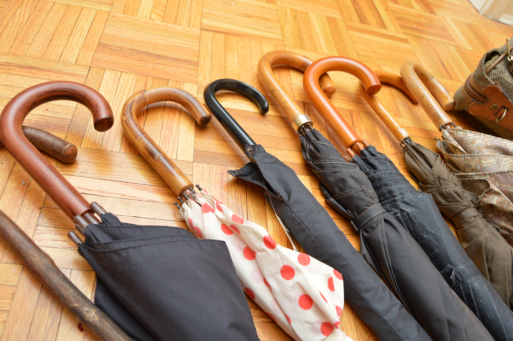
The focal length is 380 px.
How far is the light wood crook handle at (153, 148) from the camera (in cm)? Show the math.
Edge pixels: (122, 108), (193, 188)
Actual size ≈ 14.1 cm
Apparent size = √((193 − 122)² + (188 − 108)²) = 107 px
Distance = focal length × actual size ÷ apparent size = 380 × 14.1 ÷ 107 = 50.1 cm
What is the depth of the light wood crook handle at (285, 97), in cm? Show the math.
Edge pixels: (263, 55), (312, 125)
Actual size ≈ 14.3 cm
Apparent size = √((312 − 263)² + (125 − 55)²) = 85 px
Distance = focal length × actual size ÷ apparent size = 380 × 14.3 ÷ 85 = 63.9 cm
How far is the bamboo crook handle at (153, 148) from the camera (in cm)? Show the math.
Edge pixels: (122, 106), (193, 186)
Actual size ≈ 14.1 cm
Apparent size = √((193 − 122)² + (186 − 106)²) = 107 px
Distance = focal length × actual size ÷ apparent size = 380 × 14.1 ÷ 107 = 50.1 cm
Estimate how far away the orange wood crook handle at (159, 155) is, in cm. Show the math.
Edge pixels: (123, 105), (193, 186)
Actual size ≈ 14.2 cm
Apparent size = √((193 − 123)² + (186 − 105)²) = 107 px
Distance = focal length × actual size ÷ apparent size = 380 × 14.2 ÷ 107 = 50.4 cm
